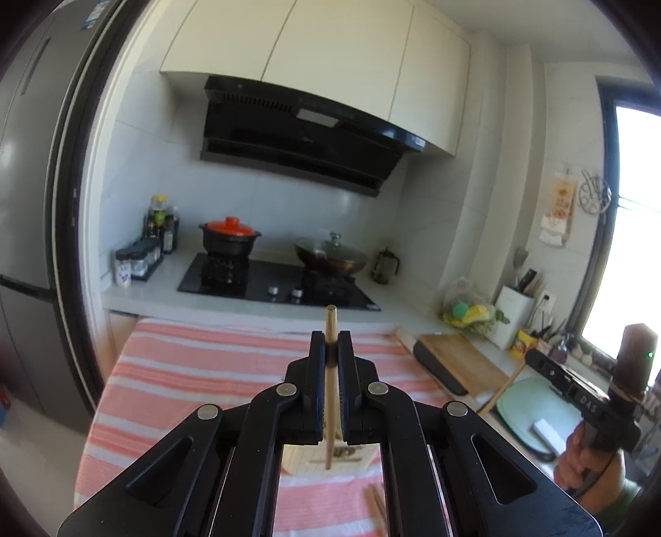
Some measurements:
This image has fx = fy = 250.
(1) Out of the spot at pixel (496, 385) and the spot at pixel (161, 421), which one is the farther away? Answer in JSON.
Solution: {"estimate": "spot at pixel (496, 385)"}
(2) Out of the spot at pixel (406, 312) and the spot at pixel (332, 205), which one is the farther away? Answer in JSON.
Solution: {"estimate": "spot at pixel (332, 205)"}
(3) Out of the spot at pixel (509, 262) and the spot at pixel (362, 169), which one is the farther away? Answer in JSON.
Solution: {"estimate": "spot at pixel (362, 169)"}
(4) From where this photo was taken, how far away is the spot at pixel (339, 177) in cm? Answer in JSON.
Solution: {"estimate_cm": 115.5}
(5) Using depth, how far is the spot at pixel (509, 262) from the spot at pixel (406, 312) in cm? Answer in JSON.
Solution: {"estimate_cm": 52.7}
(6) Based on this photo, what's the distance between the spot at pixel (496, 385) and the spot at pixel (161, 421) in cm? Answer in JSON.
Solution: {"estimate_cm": 84.0}
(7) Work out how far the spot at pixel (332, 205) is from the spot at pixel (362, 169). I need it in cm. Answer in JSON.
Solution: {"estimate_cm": 25.7}
